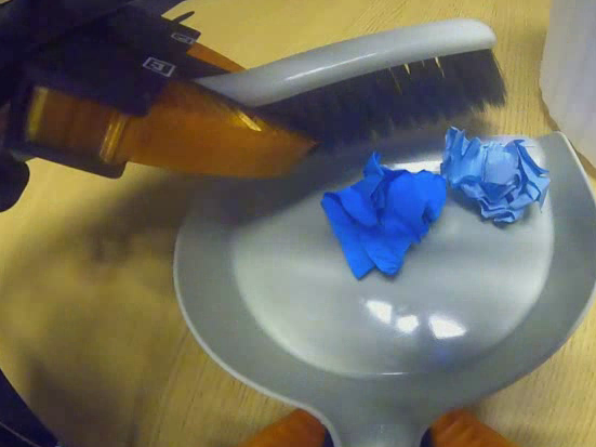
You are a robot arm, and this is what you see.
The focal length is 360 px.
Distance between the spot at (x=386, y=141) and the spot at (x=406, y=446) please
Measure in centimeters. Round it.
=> 18 centimeters
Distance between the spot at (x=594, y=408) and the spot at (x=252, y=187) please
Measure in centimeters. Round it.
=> 25 centimeters
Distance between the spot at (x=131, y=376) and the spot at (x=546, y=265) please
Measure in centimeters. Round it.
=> 30 centimeters
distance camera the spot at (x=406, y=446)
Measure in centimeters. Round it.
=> 10 centimeters
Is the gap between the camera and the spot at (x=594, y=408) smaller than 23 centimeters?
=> yes
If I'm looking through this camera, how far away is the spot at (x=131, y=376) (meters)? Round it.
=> 0.23 meters
